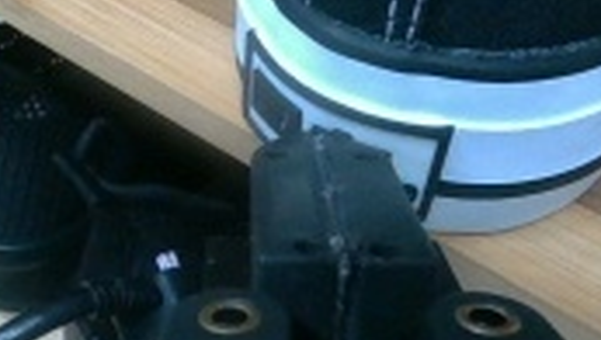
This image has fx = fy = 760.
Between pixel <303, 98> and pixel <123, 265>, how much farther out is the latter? 3.8 inches
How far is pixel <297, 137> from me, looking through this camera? 3.7 inches
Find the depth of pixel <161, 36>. 5.7 inches
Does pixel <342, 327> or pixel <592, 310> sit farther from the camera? Pixel <592, 310>
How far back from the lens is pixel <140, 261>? 7.4 inches
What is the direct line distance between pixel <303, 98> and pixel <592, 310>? 2.1 inches
